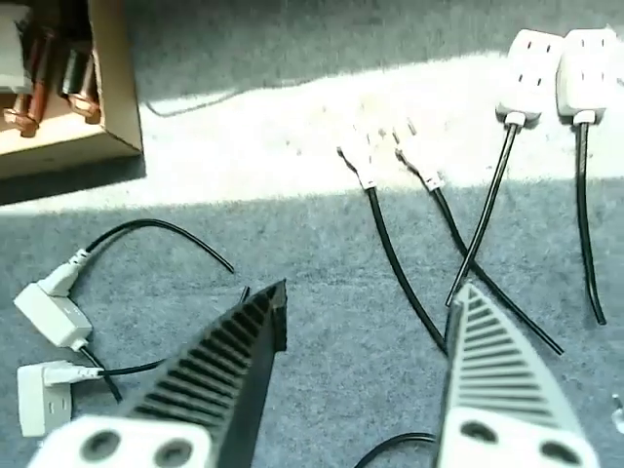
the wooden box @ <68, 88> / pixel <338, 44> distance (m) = 0.20
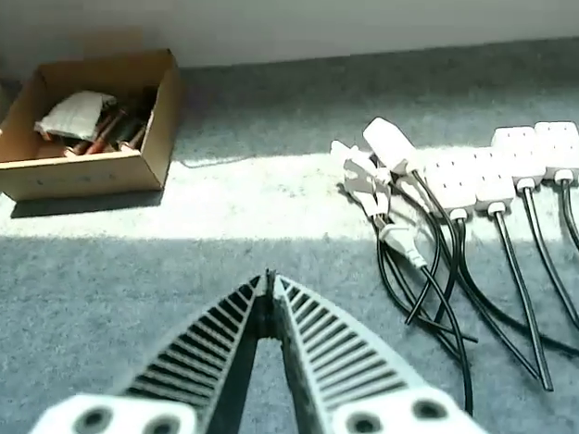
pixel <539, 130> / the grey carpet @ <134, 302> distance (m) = 0.32
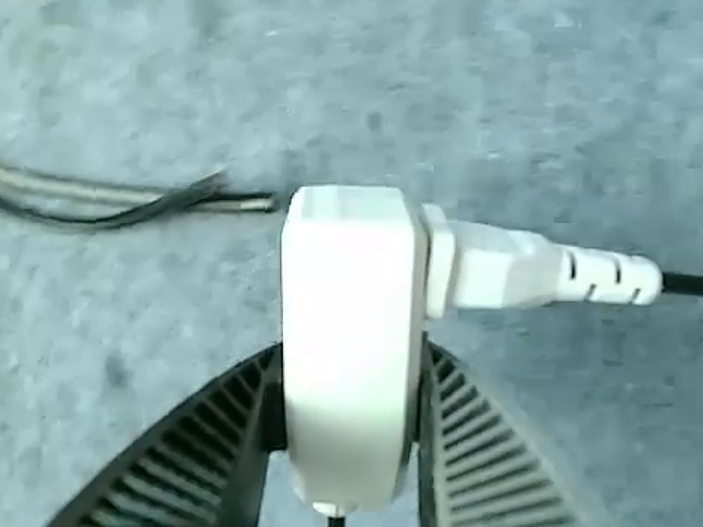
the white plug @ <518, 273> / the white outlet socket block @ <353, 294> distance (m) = 0.03
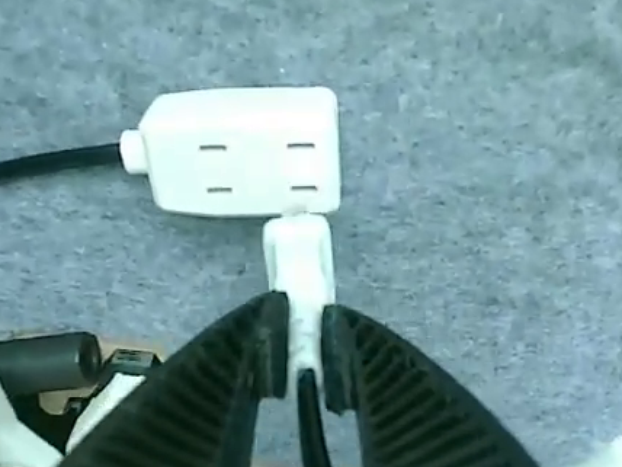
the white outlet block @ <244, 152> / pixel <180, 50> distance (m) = 0.03
